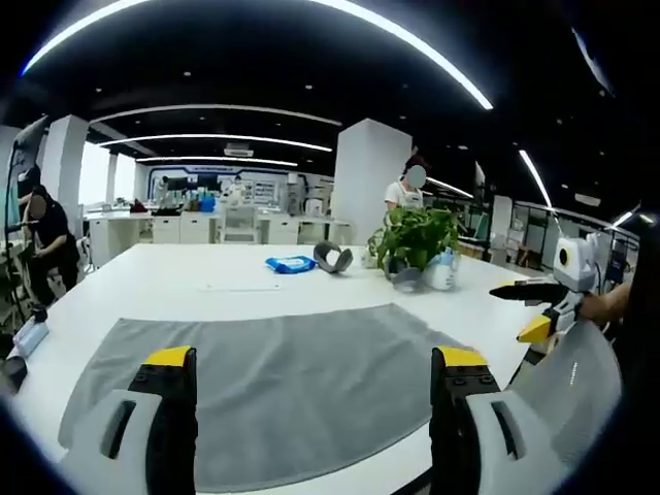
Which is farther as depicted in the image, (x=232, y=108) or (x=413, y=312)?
(x=232, y=108)

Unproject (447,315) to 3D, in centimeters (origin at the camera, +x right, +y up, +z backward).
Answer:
(35.6, -18.1, -52.5)

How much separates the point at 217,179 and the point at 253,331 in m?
6.115

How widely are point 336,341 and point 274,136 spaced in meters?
5.437

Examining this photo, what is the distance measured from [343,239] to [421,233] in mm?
2842

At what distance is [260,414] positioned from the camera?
0.675ft

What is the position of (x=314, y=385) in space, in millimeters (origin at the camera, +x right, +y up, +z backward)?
(-10, -193, -272)

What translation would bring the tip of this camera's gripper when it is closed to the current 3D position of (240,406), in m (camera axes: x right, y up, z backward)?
(-0.099, -0.146, -0.086)

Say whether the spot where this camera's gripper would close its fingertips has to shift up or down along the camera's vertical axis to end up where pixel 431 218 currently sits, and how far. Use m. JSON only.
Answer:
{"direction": "up", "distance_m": 0.177}

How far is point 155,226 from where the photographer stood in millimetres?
2192

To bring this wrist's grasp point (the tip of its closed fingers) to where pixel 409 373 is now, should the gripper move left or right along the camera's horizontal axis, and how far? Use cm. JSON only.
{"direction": "right", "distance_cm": 15.1}

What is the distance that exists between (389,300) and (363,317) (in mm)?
147

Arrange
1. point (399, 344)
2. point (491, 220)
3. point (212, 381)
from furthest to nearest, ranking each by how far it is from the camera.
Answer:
point (491, 220), point (399, 344), point (212, 381)

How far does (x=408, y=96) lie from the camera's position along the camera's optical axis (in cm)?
244.4

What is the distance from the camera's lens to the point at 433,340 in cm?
40.0

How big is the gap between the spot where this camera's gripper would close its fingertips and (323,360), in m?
0.246

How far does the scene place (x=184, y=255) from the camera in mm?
805

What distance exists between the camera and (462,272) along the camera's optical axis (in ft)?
3.279

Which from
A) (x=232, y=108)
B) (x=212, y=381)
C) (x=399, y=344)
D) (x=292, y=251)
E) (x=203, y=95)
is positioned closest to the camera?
(x=212, y=381)

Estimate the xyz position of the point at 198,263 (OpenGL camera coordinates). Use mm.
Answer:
(-468, -47, -740)

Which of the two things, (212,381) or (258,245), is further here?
(258,245)

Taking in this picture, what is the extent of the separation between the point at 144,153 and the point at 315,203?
5.629 m

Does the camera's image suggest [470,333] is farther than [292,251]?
No

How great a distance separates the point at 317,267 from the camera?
874 mm

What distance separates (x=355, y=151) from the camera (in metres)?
3.580

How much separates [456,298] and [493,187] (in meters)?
1.666

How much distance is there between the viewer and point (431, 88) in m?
2.075
